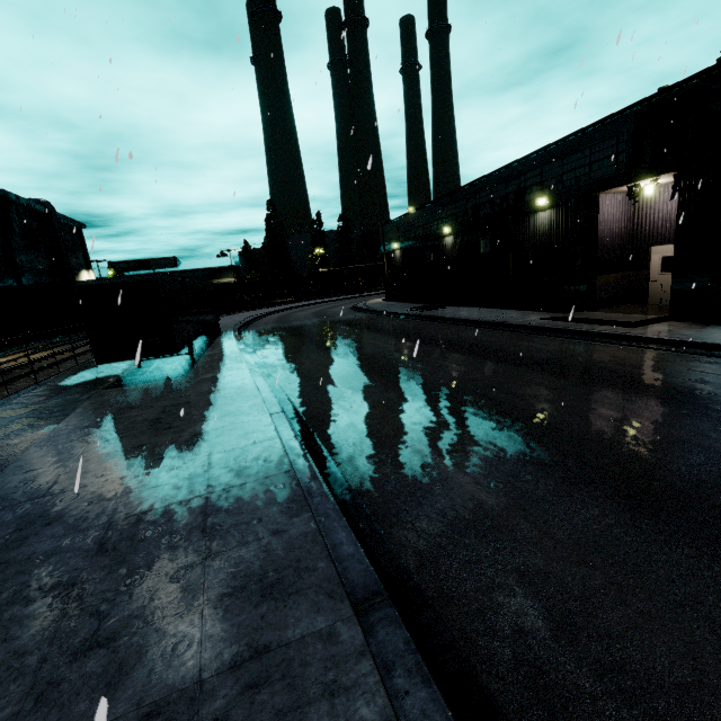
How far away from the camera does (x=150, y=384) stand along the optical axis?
12.6 metres

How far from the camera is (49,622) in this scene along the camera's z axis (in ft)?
11.1

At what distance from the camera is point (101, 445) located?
7.58m

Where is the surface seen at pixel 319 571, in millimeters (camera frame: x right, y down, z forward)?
(-413, 2122, 3621)

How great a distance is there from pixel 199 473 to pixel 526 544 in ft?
15.9

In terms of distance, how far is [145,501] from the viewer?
5246 mm

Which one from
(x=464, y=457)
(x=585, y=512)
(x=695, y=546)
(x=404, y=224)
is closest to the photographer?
(x=695, y=546)

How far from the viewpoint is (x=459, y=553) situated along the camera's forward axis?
3.99 metres

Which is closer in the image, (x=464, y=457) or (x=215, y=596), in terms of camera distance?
(x=215, y=596)

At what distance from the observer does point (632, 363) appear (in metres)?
9.84

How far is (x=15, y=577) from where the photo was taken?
4.02 metres

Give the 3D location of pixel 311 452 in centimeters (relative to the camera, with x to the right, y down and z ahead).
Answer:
(-90, 169, 663)

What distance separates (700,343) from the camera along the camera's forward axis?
398 inches

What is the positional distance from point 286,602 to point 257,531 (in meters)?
1.18

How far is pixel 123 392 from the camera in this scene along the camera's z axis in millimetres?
11945

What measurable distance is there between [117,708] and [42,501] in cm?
436

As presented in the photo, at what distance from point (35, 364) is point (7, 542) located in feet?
71.6

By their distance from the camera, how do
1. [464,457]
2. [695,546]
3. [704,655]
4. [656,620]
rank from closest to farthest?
[704,655], [656,620], [695,546], [464,457]

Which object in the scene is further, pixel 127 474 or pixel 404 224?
pixel 404 224

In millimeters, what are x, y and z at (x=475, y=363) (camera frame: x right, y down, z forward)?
(3724, 91, 11625)

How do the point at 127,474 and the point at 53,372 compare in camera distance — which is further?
the point at 53,372

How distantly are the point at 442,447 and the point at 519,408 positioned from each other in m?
2.42

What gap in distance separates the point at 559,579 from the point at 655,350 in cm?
1023
